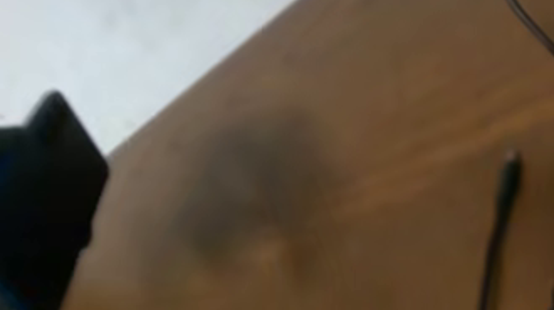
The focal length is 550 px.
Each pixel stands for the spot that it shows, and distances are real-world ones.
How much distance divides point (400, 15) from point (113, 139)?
0.54 meters

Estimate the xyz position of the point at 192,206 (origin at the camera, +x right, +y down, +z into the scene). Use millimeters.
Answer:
(-87, 53, 557)

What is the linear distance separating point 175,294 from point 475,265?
0.946 feet

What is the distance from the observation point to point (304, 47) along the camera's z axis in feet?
1.83

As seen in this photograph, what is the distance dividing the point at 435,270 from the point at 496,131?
0.301 ft

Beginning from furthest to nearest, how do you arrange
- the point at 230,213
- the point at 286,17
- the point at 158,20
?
1. the point at 158,20
2. the point at 286,17
3. the point at 230,213

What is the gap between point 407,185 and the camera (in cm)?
36.0

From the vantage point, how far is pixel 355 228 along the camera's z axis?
373mm

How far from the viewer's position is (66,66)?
75.0 centimetres

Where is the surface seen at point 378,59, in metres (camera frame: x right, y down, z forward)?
(0.084, -0.080, 0.456)

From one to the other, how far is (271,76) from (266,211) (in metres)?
0.18

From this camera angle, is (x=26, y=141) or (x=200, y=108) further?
(x=200, y=108)

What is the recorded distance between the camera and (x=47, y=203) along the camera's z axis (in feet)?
1.00

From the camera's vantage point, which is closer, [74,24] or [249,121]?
[249,121]

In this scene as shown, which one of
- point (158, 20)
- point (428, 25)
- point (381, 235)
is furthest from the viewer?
point (158, 20)

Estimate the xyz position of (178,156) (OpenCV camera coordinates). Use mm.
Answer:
(-116, 2, 639)

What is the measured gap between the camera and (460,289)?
0.29 meters

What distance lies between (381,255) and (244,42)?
408mm

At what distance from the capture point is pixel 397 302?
31.7 centimetres

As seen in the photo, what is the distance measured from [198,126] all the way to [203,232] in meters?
0.17

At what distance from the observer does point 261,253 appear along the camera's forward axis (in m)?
0.43

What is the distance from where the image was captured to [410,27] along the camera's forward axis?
1.471 ft

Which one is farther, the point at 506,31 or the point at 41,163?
the point at 506,31
